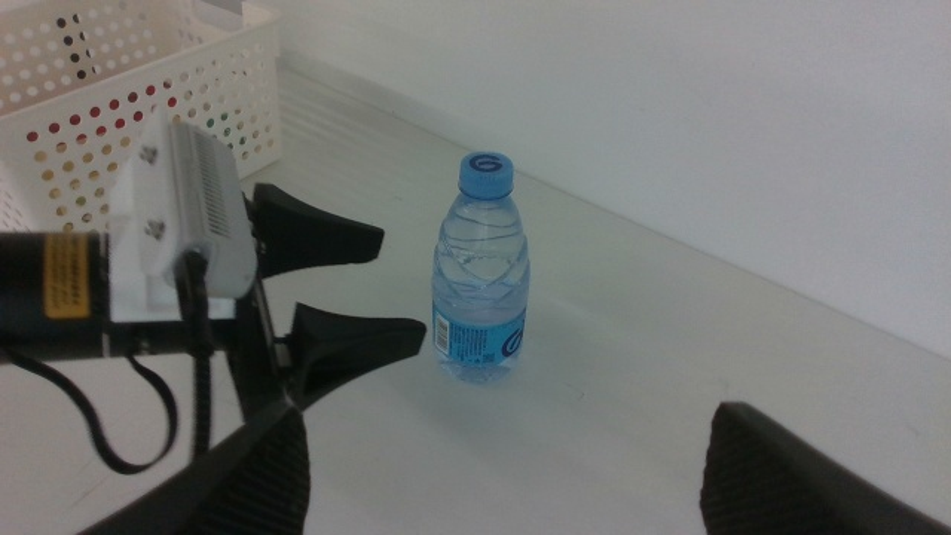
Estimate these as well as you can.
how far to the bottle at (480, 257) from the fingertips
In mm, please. approximately 292 millimetres
